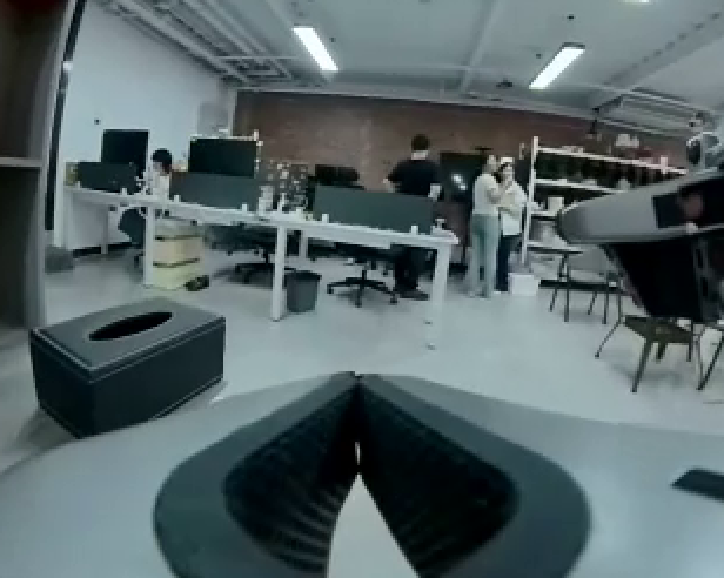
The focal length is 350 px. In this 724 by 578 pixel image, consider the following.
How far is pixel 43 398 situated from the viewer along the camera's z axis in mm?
332

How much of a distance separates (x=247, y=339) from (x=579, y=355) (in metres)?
2.379

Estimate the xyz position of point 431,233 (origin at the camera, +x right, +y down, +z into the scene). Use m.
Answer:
(0.472, -0.364, 2.358)

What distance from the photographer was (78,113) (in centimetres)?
269.3

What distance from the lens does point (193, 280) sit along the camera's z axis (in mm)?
3077

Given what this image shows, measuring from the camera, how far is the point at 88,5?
88.15 inches

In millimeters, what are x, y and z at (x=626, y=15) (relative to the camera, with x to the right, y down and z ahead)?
(2533, -2355, 2179)

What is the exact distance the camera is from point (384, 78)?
14.704 feet

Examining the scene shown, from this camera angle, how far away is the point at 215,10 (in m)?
2.739

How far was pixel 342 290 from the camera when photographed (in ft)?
12.184

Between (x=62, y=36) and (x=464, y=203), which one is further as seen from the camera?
(x=464, y=203)

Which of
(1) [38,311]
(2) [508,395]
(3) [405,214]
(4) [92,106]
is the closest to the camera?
(1) [38,311]

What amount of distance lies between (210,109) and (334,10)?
265.2 cm

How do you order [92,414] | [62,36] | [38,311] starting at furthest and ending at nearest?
[38,311] > [62,36] > [92,414]

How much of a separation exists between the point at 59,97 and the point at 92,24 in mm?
882

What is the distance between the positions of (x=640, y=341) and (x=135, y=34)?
6161 millimetres

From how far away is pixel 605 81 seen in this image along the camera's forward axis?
373.6 centimetres

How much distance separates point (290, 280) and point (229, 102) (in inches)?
152.60

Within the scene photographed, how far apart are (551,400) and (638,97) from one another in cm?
431.7

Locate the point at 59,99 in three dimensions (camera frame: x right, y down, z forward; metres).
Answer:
(-2.978, -1.666, 2.434)

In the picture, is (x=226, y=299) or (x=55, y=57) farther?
(x=226, y=299)

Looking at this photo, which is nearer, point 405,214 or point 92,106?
point 405,214

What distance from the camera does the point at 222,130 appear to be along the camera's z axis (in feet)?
16.109
